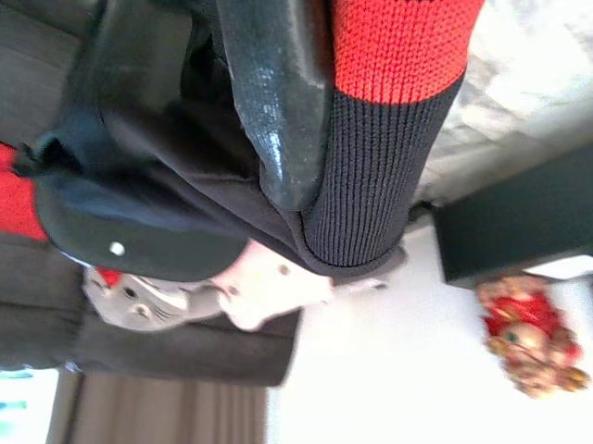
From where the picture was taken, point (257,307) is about 124.4 centimeters away.
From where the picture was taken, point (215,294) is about 118.3 centimeters away.
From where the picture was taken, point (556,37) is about 106.5 centimeters away.
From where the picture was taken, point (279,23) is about 7.5 centimeters away.
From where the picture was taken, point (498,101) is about 129.2 centimeters away.
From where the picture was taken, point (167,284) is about 109.3 centimeters away.
